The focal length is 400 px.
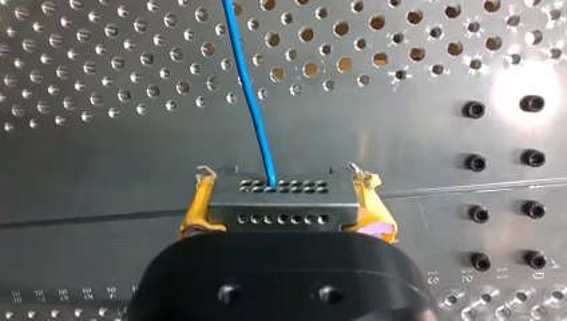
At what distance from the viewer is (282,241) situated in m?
0.084

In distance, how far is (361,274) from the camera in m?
0.076

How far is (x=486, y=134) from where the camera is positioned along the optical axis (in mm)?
227

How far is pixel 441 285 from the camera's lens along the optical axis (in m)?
0.249

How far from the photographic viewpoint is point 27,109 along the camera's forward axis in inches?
10.64

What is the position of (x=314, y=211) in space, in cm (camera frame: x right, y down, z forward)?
(0.9, 1.3, 11.1)

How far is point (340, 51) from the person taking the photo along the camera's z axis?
0.231 meters

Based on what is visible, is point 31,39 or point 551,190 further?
point 31,39

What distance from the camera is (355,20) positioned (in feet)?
0.743

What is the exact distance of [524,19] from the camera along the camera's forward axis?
0.698 feet

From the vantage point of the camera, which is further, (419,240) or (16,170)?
(16,170)

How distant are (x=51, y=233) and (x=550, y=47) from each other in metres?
0.335

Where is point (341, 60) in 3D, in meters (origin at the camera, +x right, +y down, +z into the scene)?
(0.034, -0.061, 0.232)

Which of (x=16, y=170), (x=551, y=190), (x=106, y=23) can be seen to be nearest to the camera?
(x=551, y=190)

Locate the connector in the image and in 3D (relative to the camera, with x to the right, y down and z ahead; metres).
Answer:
(278, 201), at (-0.001, 0.010, 0.112)

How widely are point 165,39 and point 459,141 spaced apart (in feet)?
0.606

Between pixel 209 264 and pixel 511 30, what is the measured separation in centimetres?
21.4

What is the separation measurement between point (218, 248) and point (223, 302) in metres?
0.013
